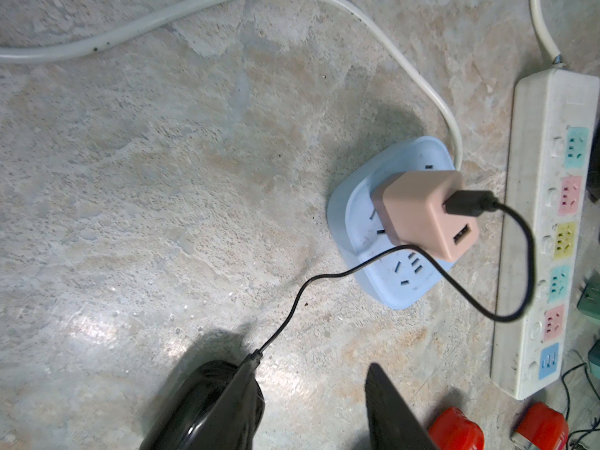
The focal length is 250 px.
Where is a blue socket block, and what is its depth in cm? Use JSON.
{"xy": [548, 357], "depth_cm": 27.3}
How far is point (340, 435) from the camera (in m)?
0.215
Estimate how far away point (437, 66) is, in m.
0.202
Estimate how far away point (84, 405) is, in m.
0.141
